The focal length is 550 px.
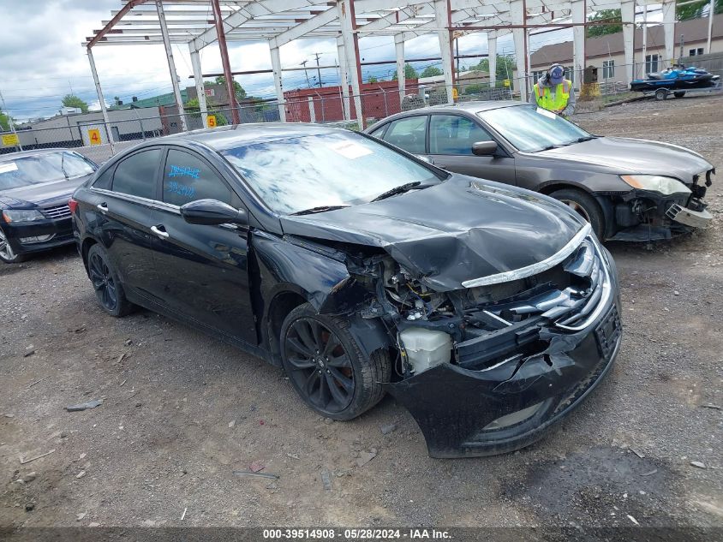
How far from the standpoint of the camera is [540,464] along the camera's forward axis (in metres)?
2.74

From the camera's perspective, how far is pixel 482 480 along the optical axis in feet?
8.83

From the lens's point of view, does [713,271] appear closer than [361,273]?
No

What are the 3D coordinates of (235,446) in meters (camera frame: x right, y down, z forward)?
(-0.74, 1.02, 3.23)

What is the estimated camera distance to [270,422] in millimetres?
3425

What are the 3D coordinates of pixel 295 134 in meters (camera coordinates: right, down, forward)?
(-0.52, -1.07, 4.33)

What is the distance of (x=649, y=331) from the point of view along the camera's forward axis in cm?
393

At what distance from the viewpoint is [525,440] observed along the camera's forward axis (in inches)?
105

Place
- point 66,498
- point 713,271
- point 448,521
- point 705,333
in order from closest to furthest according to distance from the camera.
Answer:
point 448,521 < point 66,498 < point 705,333 < point 713,271

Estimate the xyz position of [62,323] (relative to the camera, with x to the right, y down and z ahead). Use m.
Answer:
(-2.98, 0.52, 5.54)

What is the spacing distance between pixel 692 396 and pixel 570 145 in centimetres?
366

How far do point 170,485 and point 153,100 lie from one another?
75732mm

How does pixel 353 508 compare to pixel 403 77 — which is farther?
pixel 403 77

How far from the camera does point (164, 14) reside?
20.0m

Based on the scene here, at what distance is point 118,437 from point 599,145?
214 inches

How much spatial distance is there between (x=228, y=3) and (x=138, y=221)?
18.5 metres

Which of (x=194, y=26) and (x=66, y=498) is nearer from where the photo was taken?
(x=66, y=498)

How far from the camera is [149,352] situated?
4635 millimetres

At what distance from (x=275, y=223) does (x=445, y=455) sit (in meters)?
1.62

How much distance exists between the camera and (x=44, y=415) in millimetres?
3850

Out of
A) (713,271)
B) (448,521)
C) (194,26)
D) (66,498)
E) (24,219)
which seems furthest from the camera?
(194,26)

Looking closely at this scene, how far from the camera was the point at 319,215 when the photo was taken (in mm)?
3314

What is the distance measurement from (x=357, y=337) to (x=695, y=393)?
196cm
